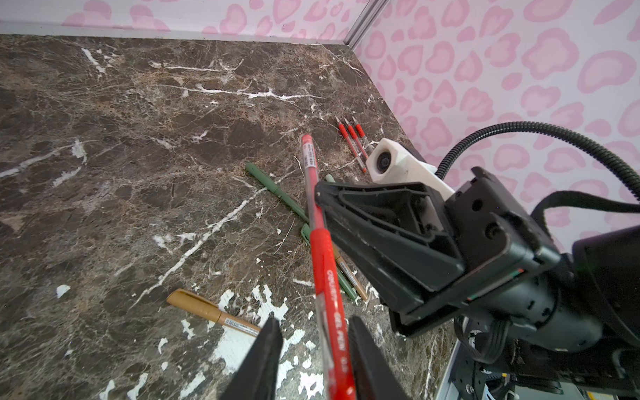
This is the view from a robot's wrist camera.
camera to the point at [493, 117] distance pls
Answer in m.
Approx. 0.600 meters.
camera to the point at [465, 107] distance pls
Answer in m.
Approx. 0.629 meters.
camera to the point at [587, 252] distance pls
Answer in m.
Approx. 0.148 meters.
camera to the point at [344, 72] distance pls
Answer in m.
Approx. 0.633 meters.
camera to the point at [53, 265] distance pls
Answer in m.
Approx. 0.215 meters.
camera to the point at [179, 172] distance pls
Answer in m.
Approx. 0.308 meters.
